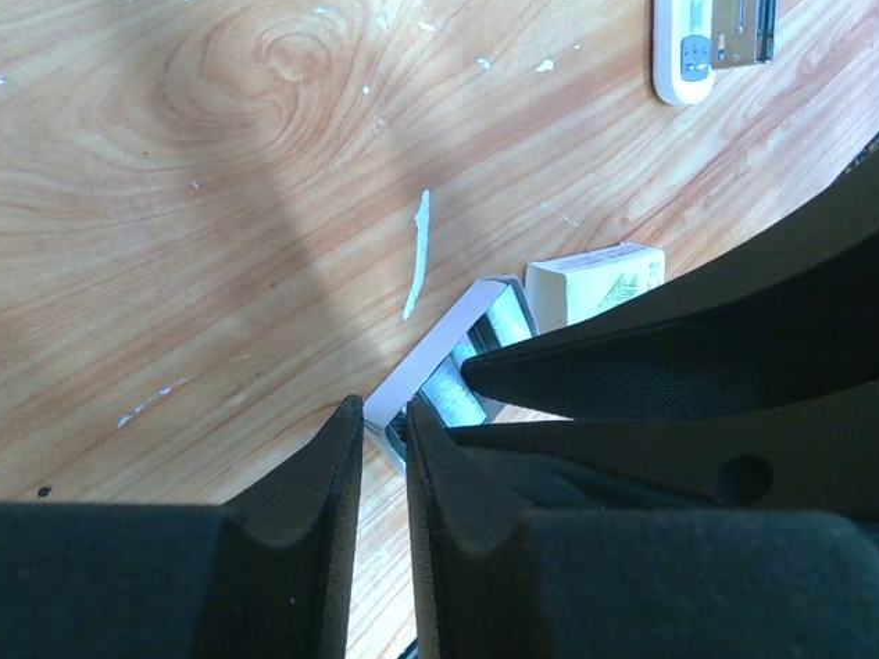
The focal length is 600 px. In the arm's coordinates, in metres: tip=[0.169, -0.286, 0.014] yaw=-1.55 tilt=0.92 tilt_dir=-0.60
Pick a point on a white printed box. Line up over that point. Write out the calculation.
White printed box: pixel (597, 280)
Where the gripper would land: (371, 405)
Offset right in the picture: about 0.076 m
Offset up in the picture: about 0.029 m
Picture right, in the arm's axes = (cos(yaw), sin(yaw)) = (cos(-1.55), sin(-1.55)) = (0.021, -1.000)
Picture up, in the arm's axes = (-sin(yaw), cos(yaw)) = (1.000, 0.021)
Move = offset right * picture right + offset up * picture up = 0.076 * (0.021, -1.000) + 0.029 * (1.000, 0.021) = (0.031, -0.075) m
Goal = tip + move = (0.169, -0.286) + (0.031, -0.075) = (0.200, -0.361) m
Distance to move = sqrt(0.031^2 + (-0.075)^2) = 0.081 m
Lined up to begin with (within 0.02 m)? 0.081 >= 0.02, so no
